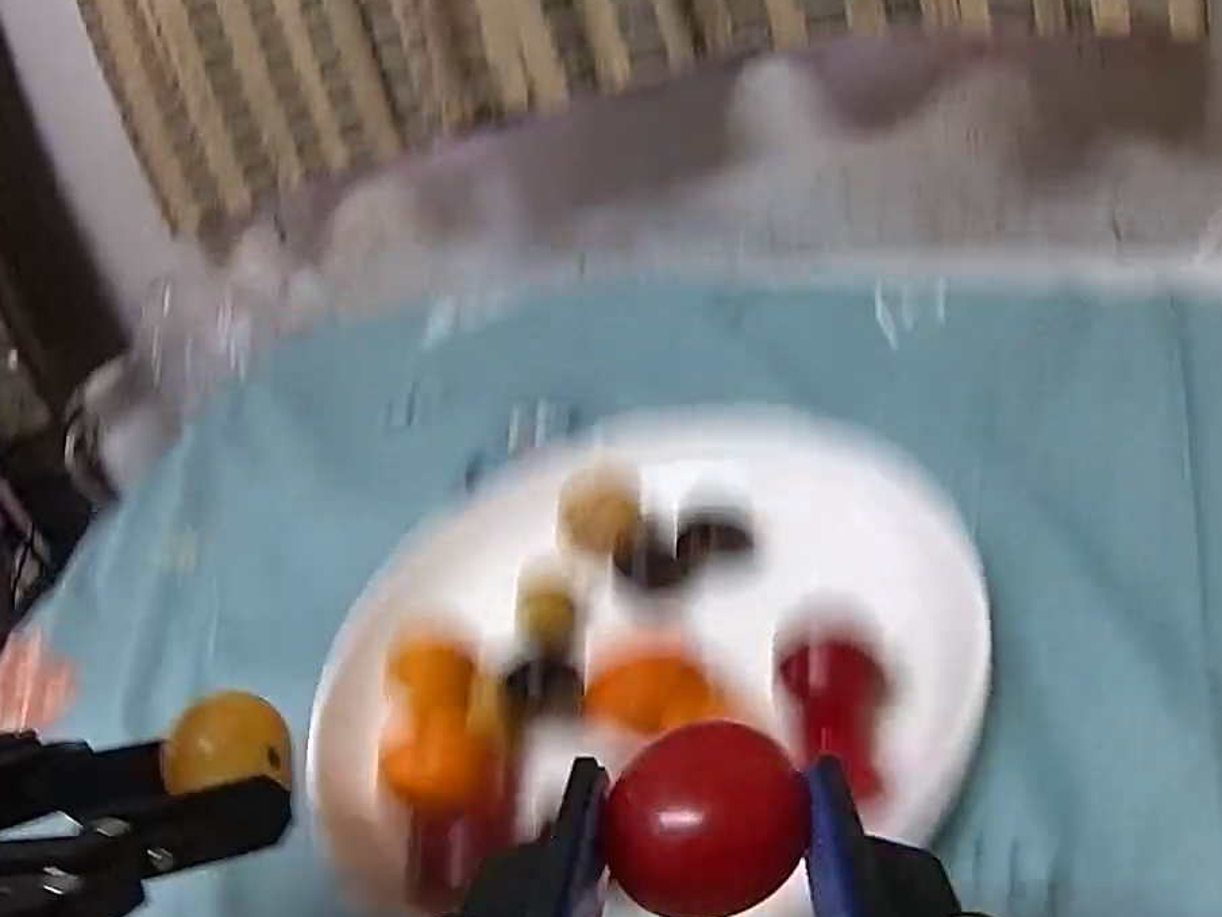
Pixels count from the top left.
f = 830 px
Q1. How wide is the red cherry tomato located at (705, 821) from the gripper's point of view?
A1. A gripper closing on the red cherry tomato located at (705, 821) needs an opening of about 3.0cm.

Q2. closest to cam between the red cherry tomato located at (705, 821) and the white plate?
A2. Of the red cherry tomato located at (705, 821) and the white plate, nearest the camera position is the red cherry tomato.

Q3. distance the white plate located at (855, 528) and the red cherry tomato located at (705, 821)
A3. The white plate located at (855, 528) and the red cherry tomato located at (705, 821) sit about 22.7cm from each other.

